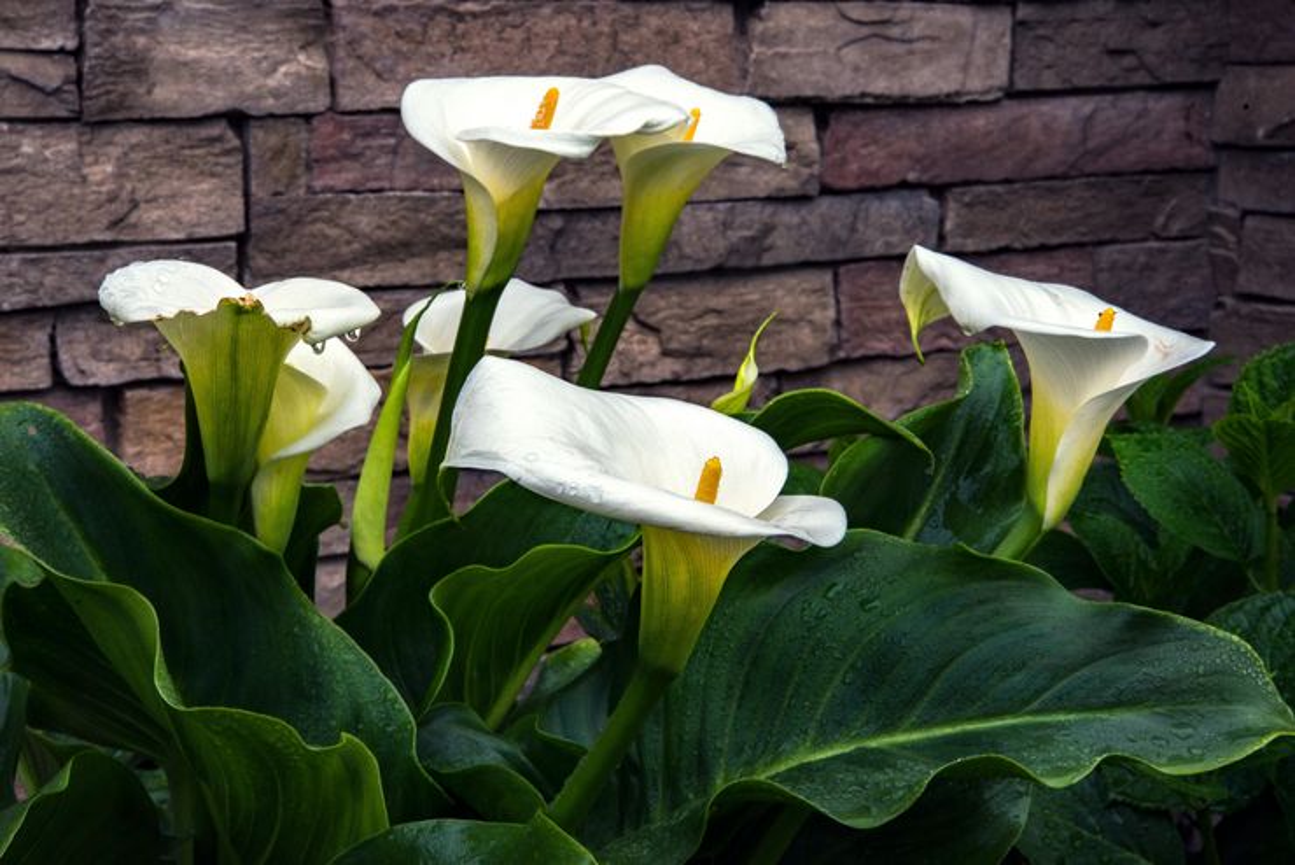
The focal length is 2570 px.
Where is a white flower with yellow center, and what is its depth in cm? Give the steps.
Position in the image: (1057, 359)
Edge pixels: (914, 247), (1113, 412)
Apparent size = √((1113 - 914)² + (412 - 247)²) = 259 px
Real size ≈ 8.7 cm
Distance = focal length · real size / apparent size = 2570 · 8.7 / 259 = 86.3 cm
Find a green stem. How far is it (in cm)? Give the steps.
Position in the image: (455, 375)
Edge pixels: (417, 529), (485, 288)
Apparent size = √((485 - 417)² + (529 - 288)²) = 250 px
Real size ≈ 8.8 cm
Distance = focal length · real size / apparent size = 2570 · 8.8 / 250 = 90.5 cm
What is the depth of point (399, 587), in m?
0.91
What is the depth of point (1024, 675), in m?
0.84
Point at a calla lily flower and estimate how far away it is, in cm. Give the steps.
Position in the image: (643, 484)
Edge pixels: (464, 386), (832, 543)
Apparent size = √((832 - 464)² + (543 - 386)²) = 400 px
Real size ≈ 11.8 cm
Distance = focal length · real size / apparent size = 2570 · 11.8 / 400 = 75.8 cm
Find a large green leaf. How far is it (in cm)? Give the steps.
Position in the image: (485, 547)
Edge pixels: (370, 652), (618, 522)
Apparent size = √((618 - 370)² + (652 - 522)²) = 280 px
Real size ≈ 10.0 cm
Distance = focal length · real size / apparent size = 2570 · 10.0 / 280 = 91.8 cm
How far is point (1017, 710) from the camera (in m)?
0.83
